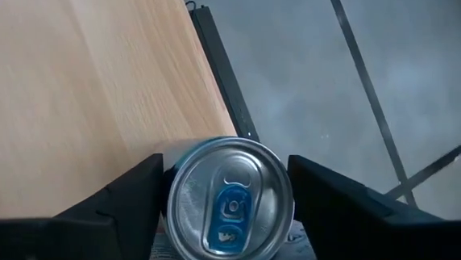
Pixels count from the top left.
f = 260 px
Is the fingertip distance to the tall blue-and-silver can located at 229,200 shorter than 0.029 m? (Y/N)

Y.

